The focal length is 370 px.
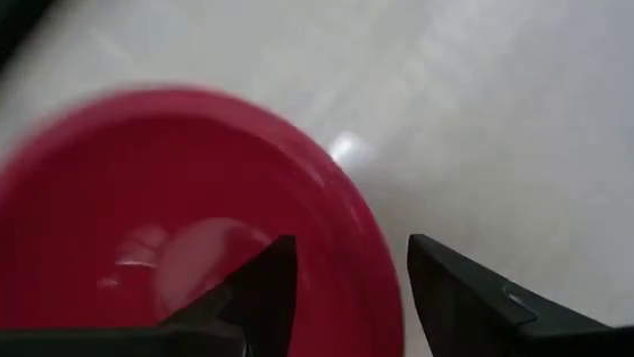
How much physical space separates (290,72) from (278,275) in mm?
100

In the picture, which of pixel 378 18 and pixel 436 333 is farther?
pixel 378 18

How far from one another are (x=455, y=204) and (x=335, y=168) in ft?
0.153

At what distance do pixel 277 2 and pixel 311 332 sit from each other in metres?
0.137

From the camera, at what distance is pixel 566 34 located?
0.138 meters

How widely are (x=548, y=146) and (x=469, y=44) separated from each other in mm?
49

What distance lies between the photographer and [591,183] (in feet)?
0.428

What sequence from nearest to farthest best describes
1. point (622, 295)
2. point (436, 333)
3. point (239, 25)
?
1. point (436, 333)
2. point (622, 295)
3. point (239, 25)

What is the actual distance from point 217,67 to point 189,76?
0.53 inches

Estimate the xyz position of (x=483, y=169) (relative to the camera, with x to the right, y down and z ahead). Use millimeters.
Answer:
(62, -3, 137)

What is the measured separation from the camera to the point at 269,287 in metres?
0.074

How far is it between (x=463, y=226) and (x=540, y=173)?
0.034 metres

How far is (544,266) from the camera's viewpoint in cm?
12.9

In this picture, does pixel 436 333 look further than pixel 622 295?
No

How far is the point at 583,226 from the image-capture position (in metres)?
0.129

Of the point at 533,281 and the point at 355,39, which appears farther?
the point at 355,39

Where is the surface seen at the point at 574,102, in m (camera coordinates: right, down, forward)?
(0.095, -0.028, 0.135)

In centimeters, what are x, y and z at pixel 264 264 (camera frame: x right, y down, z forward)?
(-1.2, 2.0, 8.3)

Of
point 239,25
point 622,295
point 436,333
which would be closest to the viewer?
point 436,333

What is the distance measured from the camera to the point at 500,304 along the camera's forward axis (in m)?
0.063

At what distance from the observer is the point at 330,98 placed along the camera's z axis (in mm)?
151

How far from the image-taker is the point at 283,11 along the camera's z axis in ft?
0.522

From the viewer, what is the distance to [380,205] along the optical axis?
0.466 ft
